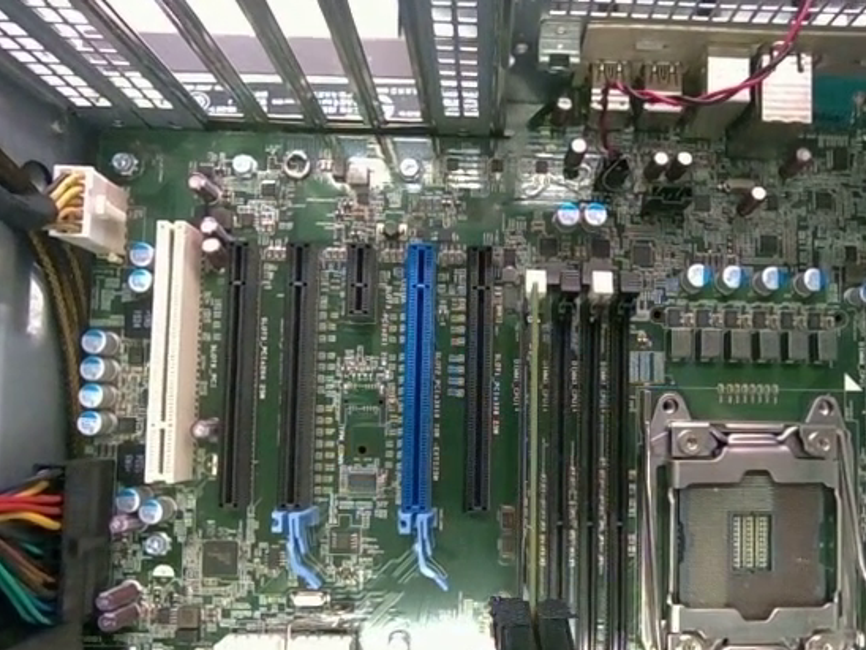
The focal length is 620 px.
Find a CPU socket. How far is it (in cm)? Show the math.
Pixel: (753, 562)
Edges: (640, 540), (861, 544)
Apparent size = sqrt((861 - 640)^2 + (544 - 540)^2) = 221 px
Actual size: about 7.9 cm
Depth = focal length * actual size / apparent size = 620 * 7.9 / 221 = 22.2 cm
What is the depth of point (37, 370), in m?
0.202
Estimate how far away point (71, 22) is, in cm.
16.5
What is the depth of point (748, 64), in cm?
20.0
